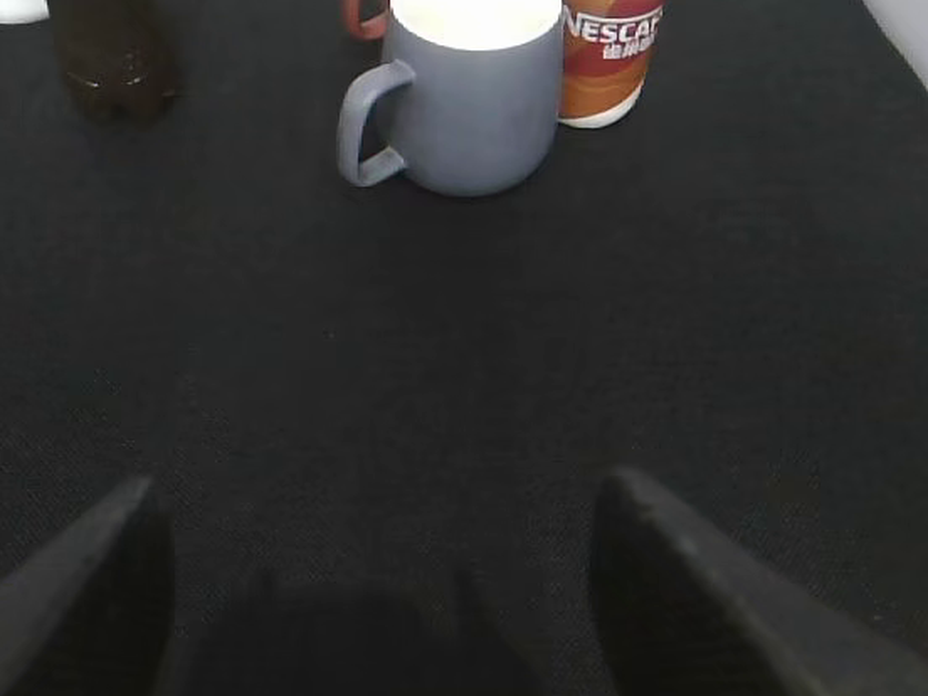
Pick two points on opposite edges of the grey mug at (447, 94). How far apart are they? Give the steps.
Physical size ~ 9.1 cm
Endpoints: (347, 94), (558, 94)
Size in the image = 558 - 347 = 211 px
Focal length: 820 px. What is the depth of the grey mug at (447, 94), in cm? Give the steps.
Distance = focal length * physical size / size in the image = 820 * 9.1 / 211 = 35.4 cm
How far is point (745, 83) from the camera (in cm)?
40.6
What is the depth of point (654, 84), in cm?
40.8
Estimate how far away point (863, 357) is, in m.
0.312
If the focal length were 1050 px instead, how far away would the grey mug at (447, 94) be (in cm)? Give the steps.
Distance = focal length * physical size / size in the image = 1050 * 9.1 / 211 = 45.3 cm
